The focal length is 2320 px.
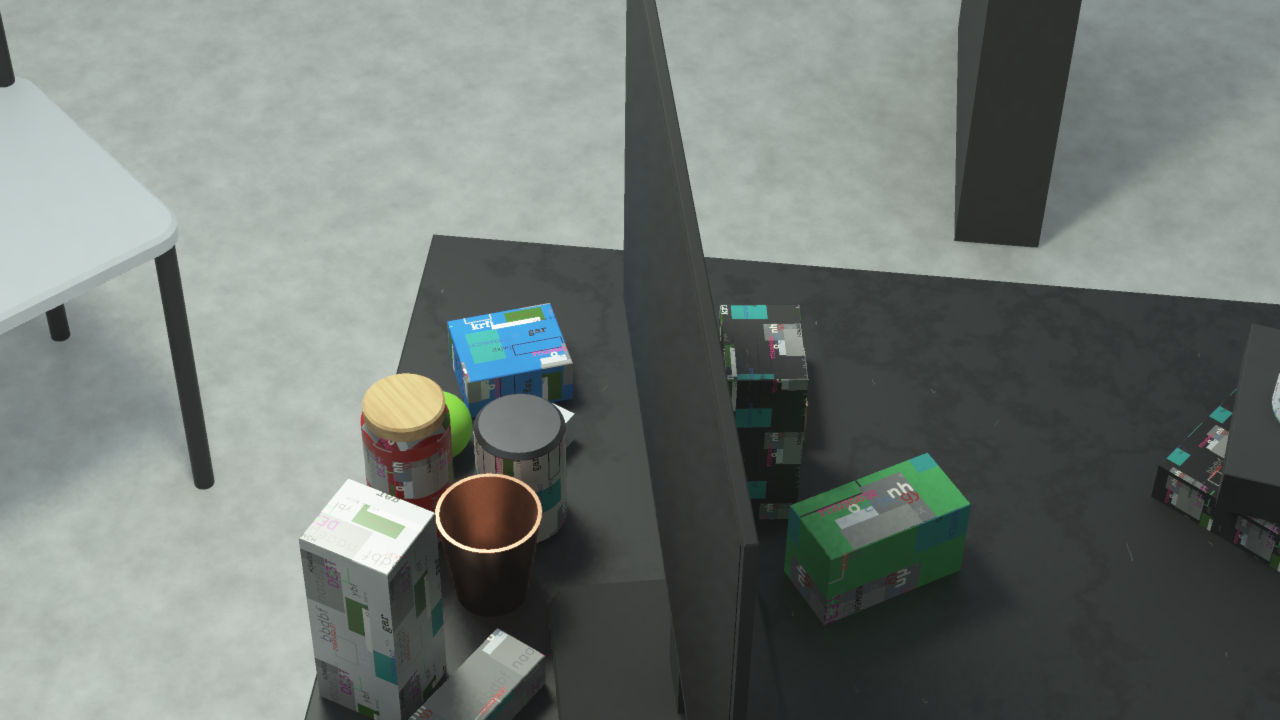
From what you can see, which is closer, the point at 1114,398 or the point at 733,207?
the point at 1114,398

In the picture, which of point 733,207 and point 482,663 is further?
point 733,207

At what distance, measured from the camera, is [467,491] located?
184.3 centimetres

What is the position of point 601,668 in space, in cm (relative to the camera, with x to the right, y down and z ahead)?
(-3.0, 24.1, 180.7)

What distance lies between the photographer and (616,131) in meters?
3.724

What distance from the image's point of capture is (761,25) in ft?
12.913

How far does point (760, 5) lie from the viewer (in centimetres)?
397.8

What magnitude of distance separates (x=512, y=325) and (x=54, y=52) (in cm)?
207.0

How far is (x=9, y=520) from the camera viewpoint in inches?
122.32

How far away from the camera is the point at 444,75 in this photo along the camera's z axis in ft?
12.546

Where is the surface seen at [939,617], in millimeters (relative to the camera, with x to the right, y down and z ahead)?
(241, 207, 1861)

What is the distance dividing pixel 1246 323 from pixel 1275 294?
1.407 metres

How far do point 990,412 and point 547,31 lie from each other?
6.673 ft

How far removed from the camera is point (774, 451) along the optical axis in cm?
187.7

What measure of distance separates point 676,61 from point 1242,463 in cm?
211.2

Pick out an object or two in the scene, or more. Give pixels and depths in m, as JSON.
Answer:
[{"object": "box", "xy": [510, 356], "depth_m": 2.007}]

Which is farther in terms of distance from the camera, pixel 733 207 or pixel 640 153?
pixel 733 207

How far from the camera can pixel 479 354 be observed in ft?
6.590
